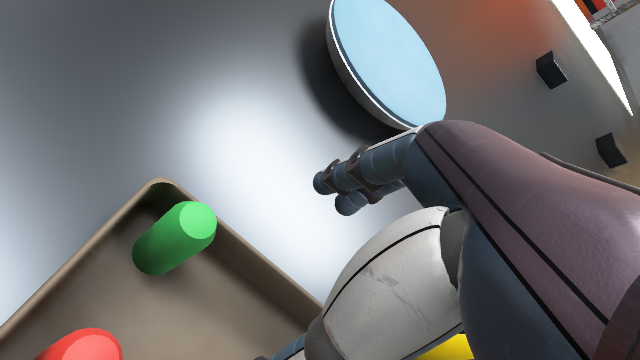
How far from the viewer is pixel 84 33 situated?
22.5 centimetres

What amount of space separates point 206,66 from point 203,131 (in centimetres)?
5.3

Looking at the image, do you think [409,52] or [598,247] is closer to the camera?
[598,247]

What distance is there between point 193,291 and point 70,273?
57 millimetres

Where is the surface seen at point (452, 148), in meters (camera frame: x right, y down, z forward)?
(0.031, -0.007, 0.094)

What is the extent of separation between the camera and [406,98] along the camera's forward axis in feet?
1.18

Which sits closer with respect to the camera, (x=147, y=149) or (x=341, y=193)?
(x=341, y=193)

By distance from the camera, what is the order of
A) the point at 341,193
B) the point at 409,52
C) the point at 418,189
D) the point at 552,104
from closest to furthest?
the point at 418,189, the point at 341,193, the point at 409,52, the point at 552,104

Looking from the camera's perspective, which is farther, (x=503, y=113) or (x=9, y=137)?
(x=503, y=113)

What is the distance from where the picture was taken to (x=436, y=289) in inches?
2.86

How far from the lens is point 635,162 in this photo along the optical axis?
126.4cm

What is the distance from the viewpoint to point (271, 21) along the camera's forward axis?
341 millimetres

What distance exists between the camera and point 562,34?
1355 mm

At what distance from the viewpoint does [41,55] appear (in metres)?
0.20

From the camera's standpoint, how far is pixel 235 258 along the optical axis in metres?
0.21

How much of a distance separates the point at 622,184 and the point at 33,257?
8.00 inches

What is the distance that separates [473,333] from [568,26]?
179.8cm

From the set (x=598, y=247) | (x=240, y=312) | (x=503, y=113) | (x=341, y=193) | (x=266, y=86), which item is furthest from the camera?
(x=503, y=113)

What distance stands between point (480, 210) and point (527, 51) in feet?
3.29

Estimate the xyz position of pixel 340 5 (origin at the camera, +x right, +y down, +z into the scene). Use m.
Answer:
(0.018, -0.155, 0.352)

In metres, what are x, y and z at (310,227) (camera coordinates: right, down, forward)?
(-0.007, 0.033, 0.276)

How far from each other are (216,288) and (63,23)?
0.554 feet

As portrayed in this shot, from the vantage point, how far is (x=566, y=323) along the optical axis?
0.05 meters
